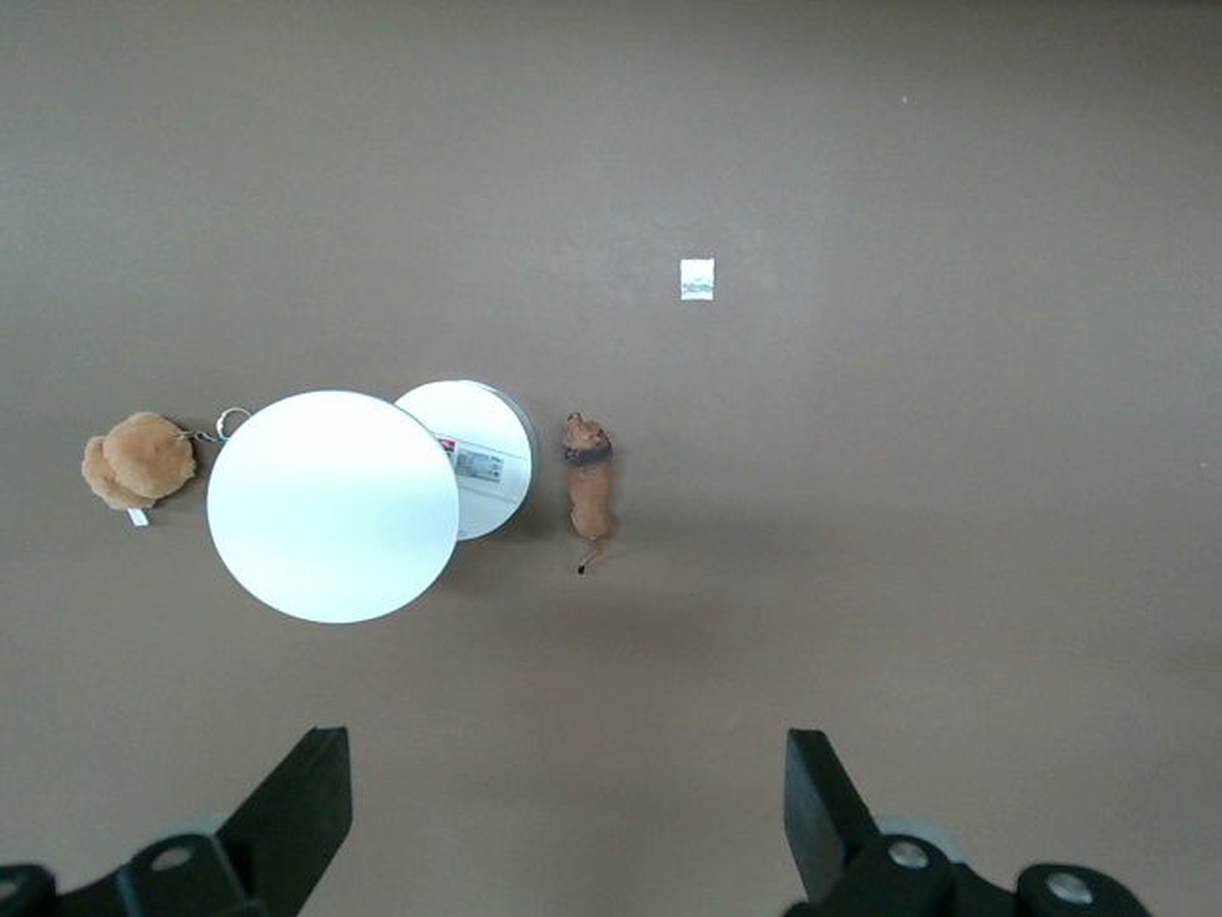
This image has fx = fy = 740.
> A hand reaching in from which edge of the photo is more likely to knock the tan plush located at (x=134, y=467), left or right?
Left.
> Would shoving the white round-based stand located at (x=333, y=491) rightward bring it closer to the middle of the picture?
Yes.
